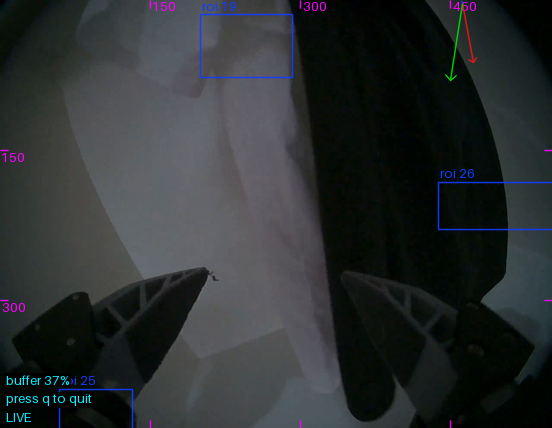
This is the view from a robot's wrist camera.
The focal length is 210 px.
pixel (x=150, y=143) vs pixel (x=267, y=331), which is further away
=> Pixel (x=267, y=331)
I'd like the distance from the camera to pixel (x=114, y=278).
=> 432 mm
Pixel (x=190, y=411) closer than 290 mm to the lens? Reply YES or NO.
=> NO
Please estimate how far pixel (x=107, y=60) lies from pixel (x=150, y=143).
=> 249 mm
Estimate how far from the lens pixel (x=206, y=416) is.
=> 407 mm
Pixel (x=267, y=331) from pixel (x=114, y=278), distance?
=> 430 mm
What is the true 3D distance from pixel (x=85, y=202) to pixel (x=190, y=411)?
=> 569 mm
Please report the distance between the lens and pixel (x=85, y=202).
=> 420 mm
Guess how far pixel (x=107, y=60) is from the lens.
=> 395 mm
